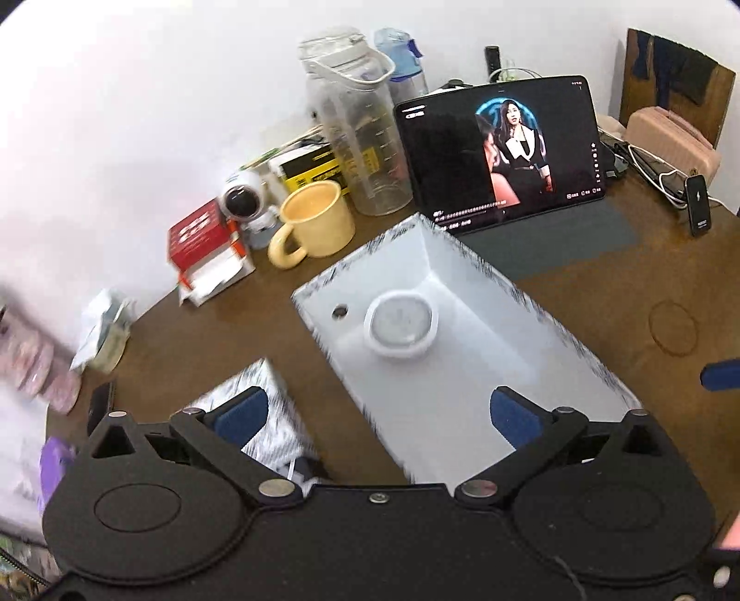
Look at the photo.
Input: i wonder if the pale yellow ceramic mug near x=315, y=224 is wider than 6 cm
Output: yes
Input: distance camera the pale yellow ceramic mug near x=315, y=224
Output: ~45.5 cm
